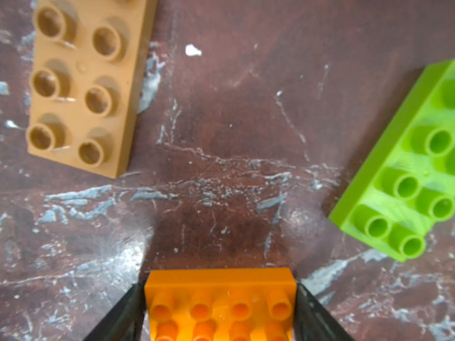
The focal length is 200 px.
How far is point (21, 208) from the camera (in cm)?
8.7
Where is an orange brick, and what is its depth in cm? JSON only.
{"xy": [216, 307], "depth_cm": 8.6}
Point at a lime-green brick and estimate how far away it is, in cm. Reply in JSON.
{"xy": [449, 124], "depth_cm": 6.7}
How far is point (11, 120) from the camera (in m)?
0.079
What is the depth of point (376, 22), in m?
0.071
